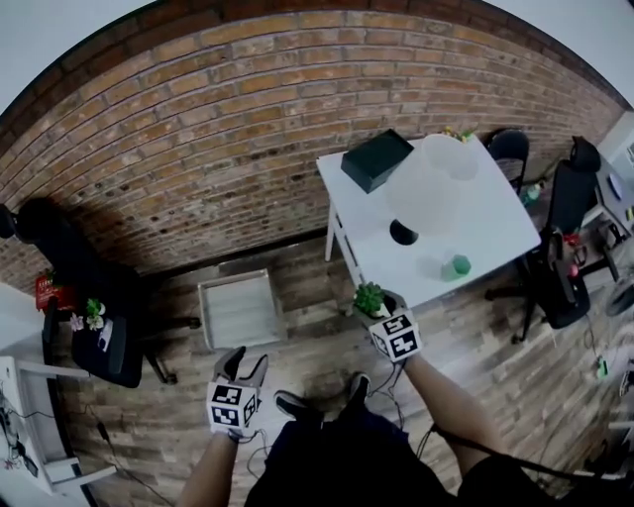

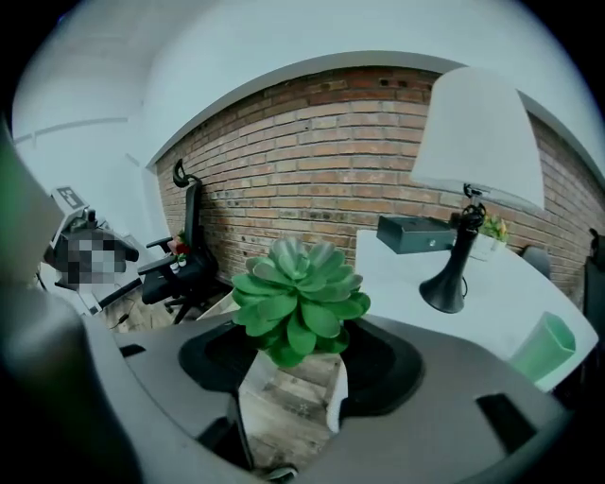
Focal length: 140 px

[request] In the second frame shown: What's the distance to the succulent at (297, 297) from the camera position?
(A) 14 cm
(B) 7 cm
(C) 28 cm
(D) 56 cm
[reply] (B)
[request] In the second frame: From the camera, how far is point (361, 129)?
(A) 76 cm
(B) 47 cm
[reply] (B)
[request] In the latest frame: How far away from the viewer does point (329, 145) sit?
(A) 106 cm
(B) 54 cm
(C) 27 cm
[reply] (B)
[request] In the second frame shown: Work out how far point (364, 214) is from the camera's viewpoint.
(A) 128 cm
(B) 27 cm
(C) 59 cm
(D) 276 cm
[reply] (C)
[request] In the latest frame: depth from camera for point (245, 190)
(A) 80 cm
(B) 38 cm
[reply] (A)
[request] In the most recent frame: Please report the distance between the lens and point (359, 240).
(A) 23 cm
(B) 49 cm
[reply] (B)
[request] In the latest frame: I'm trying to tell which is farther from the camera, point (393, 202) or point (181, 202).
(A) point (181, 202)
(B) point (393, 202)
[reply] (A)
